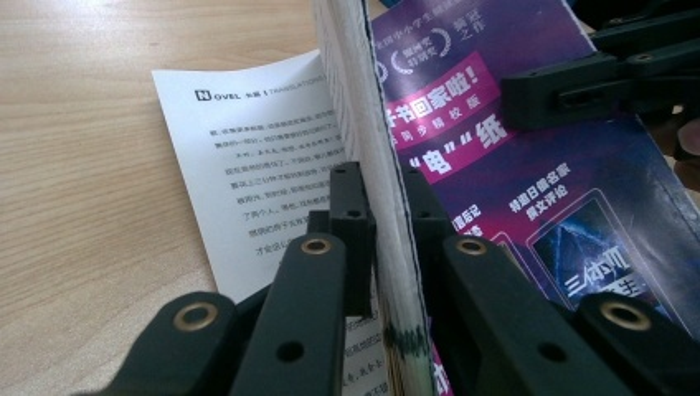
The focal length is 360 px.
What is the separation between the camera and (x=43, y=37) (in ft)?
0.531

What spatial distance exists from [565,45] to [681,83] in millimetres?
45

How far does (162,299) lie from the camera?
0.112 metres

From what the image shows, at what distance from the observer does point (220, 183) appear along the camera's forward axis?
0.143 metres

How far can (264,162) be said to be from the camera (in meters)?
0.156

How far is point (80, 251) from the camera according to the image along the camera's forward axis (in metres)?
0.113

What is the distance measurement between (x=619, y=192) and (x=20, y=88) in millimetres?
247

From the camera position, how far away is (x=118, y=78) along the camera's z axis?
16.0cm

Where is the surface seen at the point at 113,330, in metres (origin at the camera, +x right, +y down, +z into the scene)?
(-0.069, 0.038, 0.103)

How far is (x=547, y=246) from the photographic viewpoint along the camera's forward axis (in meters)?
0.152

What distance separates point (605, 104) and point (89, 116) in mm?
208

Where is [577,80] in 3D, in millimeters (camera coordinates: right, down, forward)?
(91, -47, 142)

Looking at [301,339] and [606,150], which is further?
[606,150]

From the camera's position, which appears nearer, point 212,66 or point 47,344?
point 47,344

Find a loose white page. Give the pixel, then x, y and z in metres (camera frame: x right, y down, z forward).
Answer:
(248, 165), at (-0.043, -0.014, 0.152)

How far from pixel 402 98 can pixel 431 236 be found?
11.2cm

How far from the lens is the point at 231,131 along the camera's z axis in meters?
0.160

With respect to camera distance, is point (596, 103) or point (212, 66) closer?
point (596, 103)
